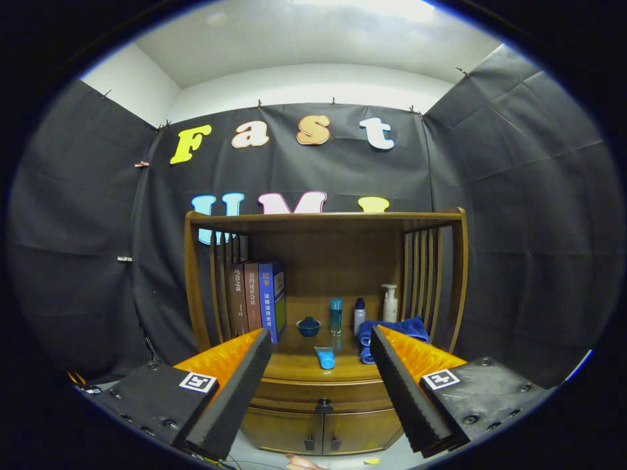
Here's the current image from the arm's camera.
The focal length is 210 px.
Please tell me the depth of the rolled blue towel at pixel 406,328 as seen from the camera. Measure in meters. 0.469 meters
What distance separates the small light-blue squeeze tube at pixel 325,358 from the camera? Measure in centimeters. 42.4 centimeters
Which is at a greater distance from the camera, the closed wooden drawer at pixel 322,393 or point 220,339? point 220,339
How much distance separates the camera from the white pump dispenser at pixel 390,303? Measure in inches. 23.7 inches
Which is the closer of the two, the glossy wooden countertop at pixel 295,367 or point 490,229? the glossy wooden countertop at pixel 295,367
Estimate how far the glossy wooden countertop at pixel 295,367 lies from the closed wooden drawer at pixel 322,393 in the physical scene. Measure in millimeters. 100 millimeters
